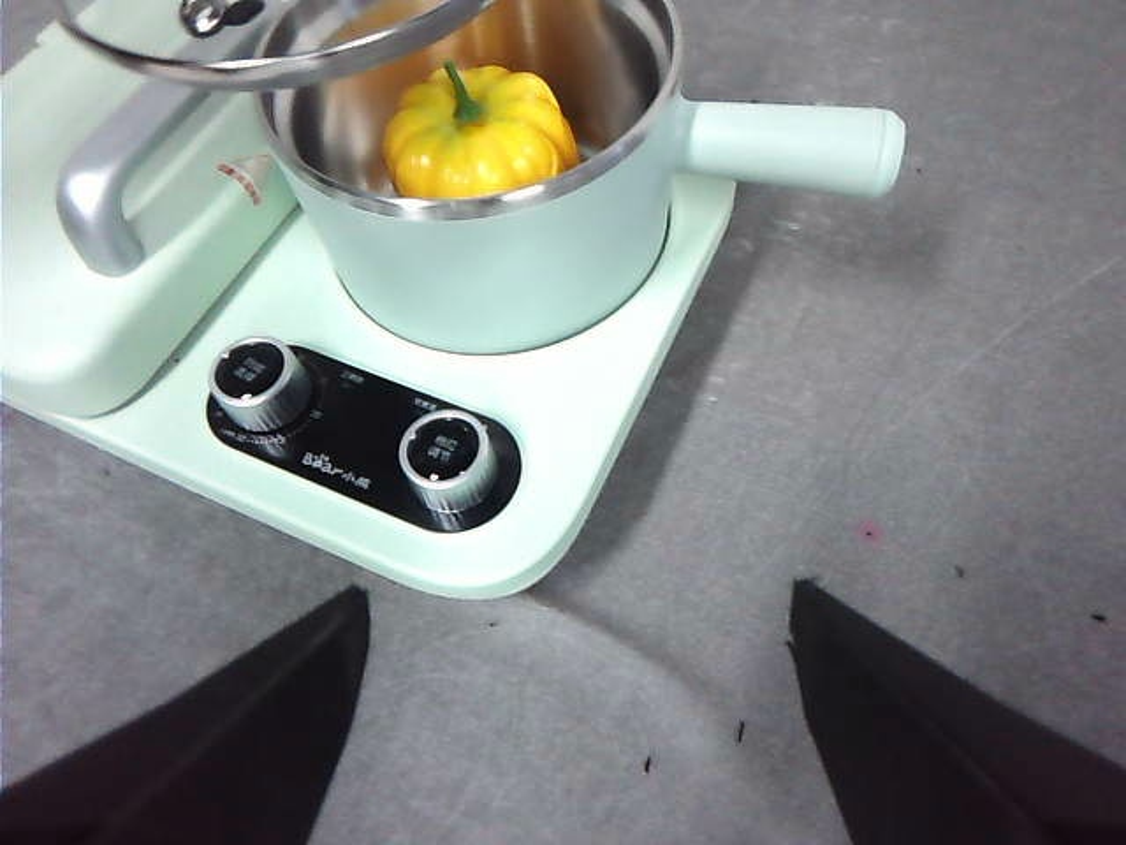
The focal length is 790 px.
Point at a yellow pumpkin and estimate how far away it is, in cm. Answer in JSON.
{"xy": [477, 134], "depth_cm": 31.8}
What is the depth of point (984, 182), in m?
0.428
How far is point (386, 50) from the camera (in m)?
0.266
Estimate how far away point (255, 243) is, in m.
0.354
